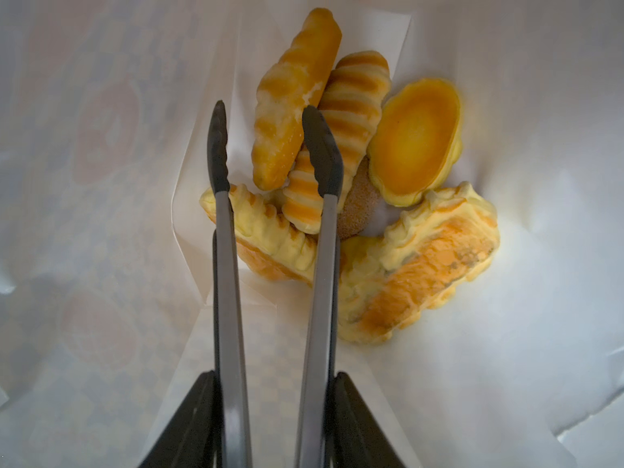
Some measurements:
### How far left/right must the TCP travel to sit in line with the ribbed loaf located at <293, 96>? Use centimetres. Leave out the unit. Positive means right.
1.6

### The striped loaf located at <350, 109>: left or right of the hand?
right

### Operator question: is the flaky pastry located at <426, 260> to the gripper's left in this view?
no

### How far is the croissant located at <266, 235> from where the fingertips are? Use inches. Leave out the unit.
4.7

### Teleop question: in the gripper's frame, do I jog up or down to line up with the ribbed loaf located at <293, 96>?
up

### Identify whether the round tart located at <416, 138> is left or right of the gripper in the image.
right

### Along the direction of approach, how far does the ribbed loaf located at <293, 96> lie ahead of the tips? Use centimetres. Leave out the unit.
13.6

